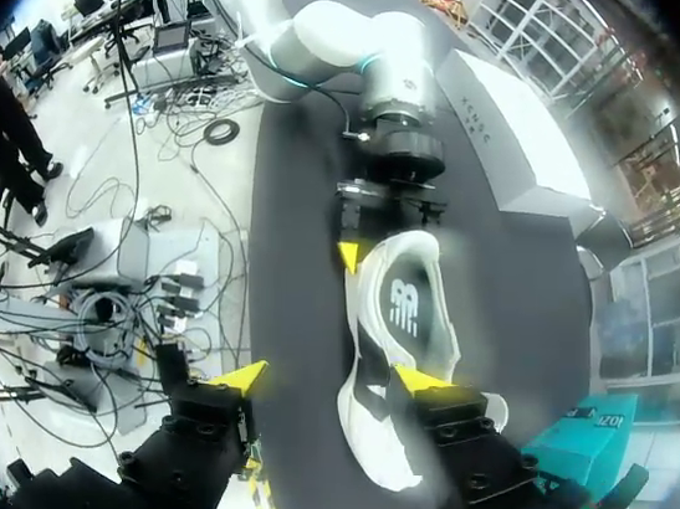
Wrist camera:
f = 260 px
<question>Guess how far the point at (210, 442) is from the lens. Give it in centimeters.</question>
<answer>about 5.6 centimeters</answer>
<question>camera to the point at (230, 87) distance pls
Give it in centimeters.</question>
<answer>about 134.1 centimeters</answer>
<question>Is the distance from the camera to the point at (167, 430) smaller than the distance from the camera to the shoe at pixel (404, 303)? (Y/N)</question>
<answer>Y</answer>
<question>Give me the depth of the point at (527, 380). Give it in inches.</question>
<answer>about 12.6 inches</answer>
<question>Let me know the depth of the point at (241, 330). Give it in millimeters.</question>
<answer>about 899 millimeters</answer>
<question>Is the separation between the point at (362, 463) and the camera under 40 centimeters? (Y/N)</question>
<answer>Y</answer>
